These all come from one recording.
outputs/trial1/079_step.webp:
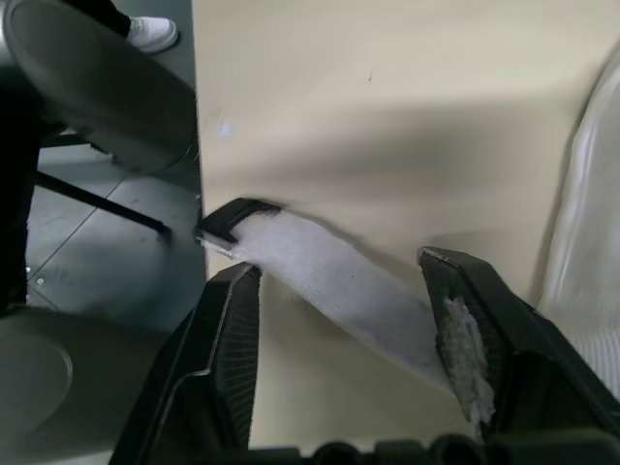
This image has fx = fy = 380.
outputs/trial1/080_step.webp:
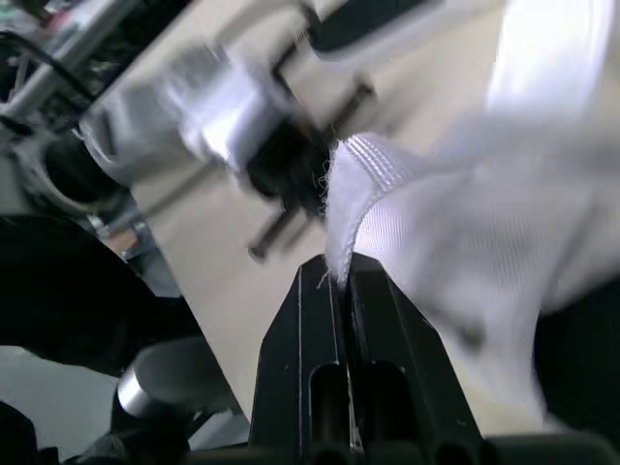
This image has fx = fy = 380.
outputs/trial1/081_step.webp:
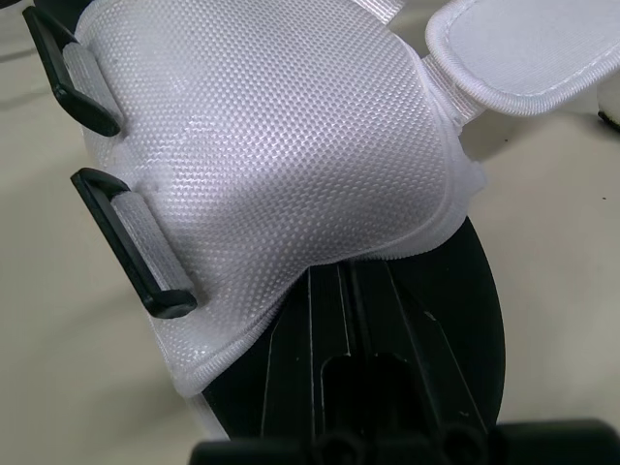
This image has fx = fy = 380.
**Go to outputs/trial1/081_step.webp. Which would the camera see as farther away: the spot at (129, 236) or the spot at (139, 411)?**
The spot at (139, 411).

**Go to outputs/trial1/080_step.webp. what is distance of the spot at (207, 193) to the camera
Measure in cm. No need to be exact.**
34 centimetres.

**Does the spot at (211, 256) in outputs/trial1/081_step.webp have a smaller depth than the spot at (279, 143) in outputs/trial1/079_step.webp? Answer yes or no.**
Yes.

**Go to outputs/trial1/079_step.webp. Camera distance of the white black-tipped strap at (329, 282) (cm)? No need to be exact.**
10 centimetres.

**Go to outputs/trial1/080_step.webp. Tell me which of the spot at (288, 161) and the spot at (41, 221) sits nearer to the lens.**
The spot at (288, 161).

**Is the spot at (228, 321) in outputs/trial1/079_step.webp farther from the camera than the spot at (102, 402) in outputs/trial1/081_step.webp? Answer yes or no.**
No.

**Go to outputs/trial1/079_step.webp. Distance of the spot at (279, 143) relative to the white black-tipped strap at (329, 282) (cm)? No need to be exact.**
5 centimetres.

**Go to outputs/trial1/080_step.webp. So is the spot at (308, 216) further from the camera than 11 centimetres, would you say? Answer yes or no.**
Yes.

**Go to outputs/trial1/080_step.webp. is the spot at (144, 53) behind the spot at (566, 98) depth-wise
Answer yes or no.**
Yes.

